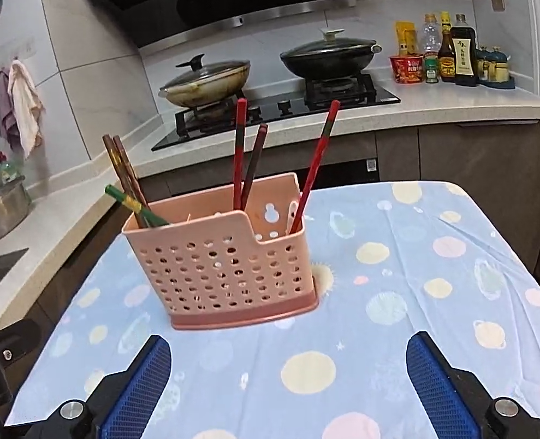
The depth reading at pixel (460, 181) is 34.3 inches.
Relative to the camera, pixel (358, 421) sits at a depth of 9.6 inches.
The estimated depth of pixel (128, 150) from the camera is 44.4 inches.
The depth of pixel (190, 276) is 13.7 inches.
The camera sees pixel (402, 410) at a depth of 9.5 inches.
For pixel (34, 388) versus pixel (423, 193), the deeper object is pixel (423, 193).
